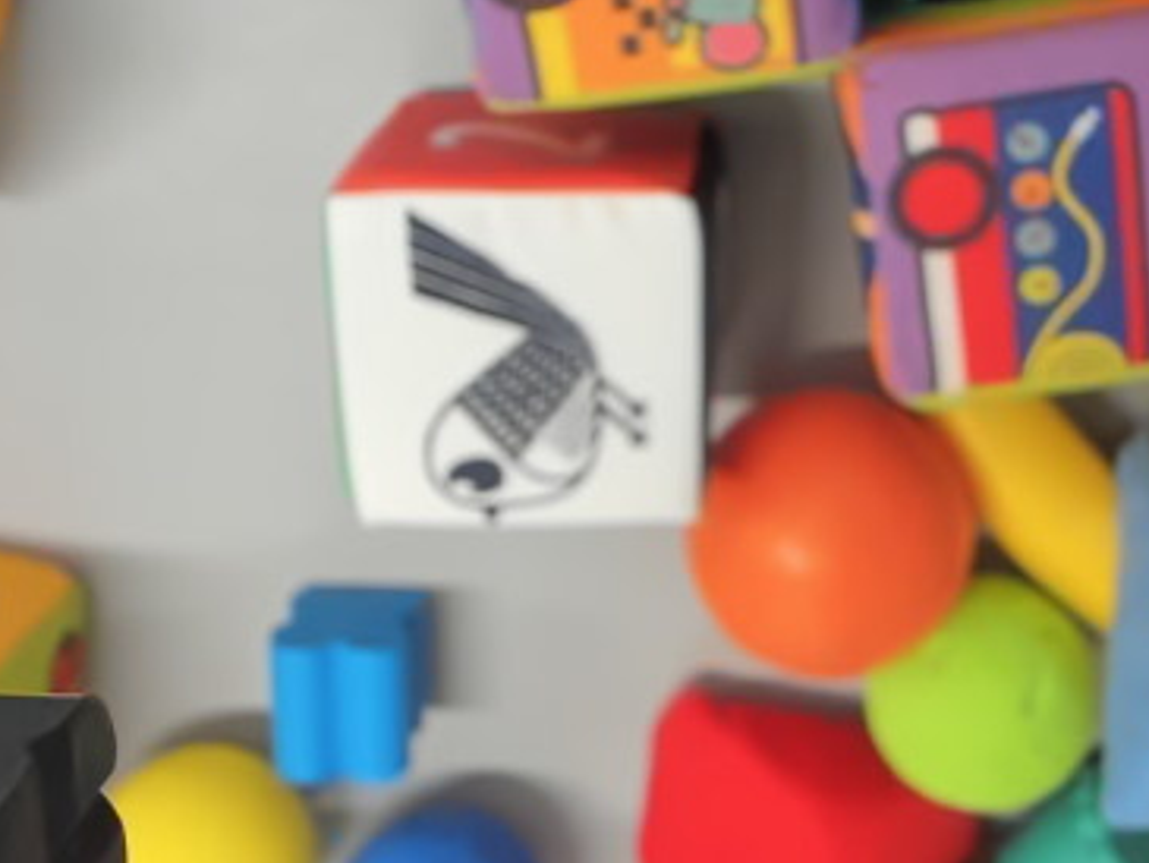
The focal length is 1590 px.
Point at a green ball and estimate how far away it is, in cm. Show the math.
Pixel: (986, 691)
Endpoints: (908, 782), (1079, 628)
Apparent span = √((1079 − 908)² + (782 − 628)²) = 230 px
True span ≈ 5.9 cm
Depth = focal length × true span ÷ apparent span = 1590 × 5.9 ÷ 230 = 40.8 cm
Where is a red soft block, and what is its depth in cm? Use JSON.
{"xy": [794, 851], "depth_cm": 41.8}
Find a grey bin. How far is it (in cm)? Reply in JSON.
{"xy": [212, 39], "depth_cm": 39.7}
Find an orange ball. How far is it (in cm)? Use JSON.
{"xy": [829, 530], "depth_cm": 37.2}
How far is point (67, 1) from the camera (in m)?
0.394
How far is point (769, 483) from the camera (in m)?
0.376
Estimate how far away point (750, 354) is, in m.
0.420
